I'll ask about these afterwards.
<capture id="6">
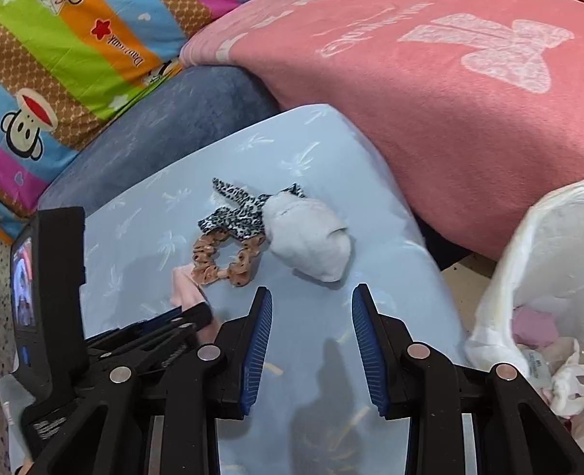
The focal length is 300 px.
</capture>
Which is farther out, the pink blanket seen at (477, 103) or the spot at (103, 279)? The spot at (103, 279)
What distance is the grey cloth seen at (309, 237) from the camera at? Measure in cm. Approx. 19.5 centimetres
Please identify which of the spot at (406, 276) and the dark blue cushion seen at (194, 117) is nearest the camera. The spot at (406, 276)
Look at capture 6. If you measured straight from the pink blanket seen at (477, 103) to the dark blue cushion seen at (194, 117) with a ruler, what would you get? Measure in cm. Approx. 57.2 centimetres
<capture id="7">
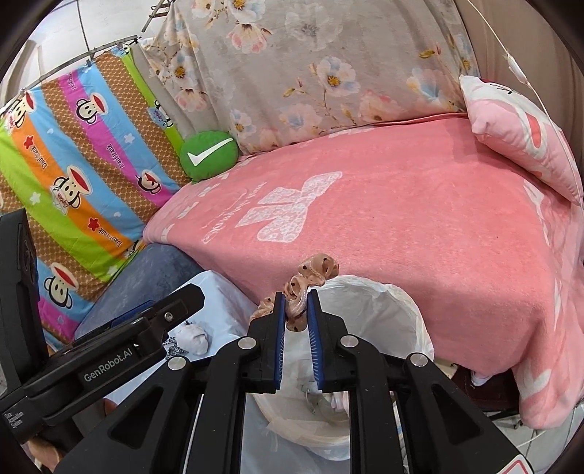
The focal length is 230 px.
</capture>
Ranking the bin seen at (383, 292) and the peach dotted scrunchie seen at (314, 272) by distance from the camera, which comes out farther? The bin
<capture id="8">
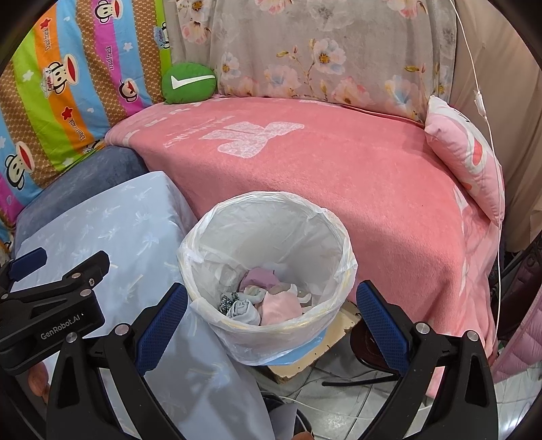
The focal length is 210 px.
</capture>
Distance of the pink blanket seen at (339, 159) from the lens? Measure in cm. Approx. 42.8 centimetres
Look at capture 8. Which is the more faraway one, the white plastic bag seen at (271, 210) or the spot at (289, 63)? The spot at (289, 63)
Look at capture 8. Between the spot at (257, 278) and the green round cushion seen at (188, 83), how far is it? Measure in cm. Approx. 119.9 centimetres
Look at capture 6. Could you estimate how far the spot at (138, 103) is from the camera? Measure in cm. Approx. 81.2 centimetres
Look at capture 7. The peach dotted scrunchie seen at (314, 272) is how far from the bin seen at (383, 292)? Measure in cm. Approx. 20.7 centimetres
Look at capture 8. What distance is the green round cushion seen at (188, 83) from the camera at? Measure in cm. Approx. 96.8 centimetres
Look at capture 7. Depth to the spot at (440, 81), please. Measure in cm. Approx. 48.6 centimetres
